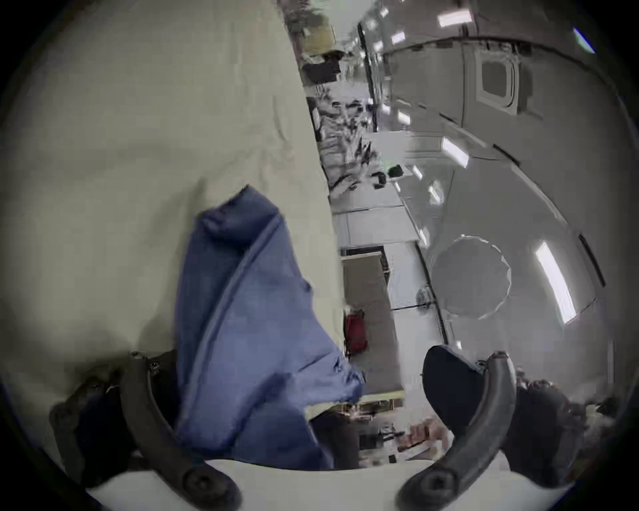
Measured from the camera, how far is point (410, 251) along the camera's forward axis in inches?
306.18

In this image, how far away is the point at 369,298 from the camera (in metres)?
1.375

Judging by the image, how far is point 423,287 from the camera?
6.708 meters

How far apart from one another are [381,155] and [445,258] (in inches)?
197.90

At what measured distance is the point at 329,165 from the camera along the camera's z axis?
16.011 ft

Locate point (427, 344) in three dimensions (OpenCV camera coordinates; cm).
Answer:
(393.9, 321.3, 570.4)

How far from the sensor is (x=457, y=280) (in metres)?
1.495

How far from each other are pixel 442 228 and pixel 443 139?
4.957 metres

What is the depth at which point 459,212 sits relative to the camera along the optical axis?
5.976 metres

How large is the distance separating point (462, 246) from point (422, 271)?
20.531 ft

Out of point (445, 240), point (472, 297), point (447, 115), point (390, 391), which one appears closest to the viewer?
point (390, 391)

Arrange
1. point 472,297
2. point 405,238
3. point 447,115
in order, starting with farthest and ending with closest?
point 447,115
point 405,238
point 472,297

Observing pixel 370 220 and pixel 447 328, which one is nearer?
pixel 370 220

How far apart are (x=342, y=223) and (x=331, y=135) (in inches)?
101.41

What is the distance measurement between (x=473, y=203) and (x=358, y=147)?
204.09 inches

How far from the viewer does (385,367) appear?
1039 mm

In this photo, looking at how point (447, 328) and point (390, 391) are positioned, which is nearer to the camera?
point (390, 391)

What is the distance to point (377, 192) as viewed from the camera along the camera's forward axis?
4.036 meters

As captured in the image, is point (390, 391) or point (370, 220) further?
point (370, 220)

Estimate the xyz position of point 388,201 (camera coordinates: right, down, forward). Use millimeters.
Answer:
(1479, -1180, 3796)

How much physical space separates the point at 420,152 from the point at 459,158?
7.626 feet

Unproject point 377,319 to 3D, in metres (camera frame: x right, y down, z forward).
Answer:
(0.412, 0.450, 1.256)

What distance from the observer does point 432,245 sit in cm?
763.7
